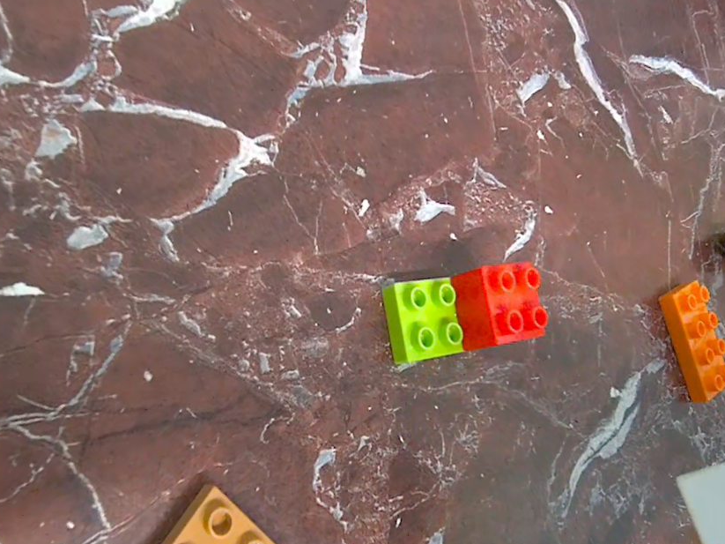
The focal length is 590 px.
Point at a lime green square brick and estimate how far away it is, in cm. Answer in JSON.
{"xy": [425, 329], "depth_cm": 24.7}
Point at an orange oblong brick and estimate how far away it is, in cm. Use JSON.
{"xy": [689, 318], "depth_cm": 35.9}
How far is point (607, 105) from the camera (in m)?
0.365
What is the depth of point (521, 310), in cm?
25.7
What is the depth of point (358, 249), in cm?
25.4
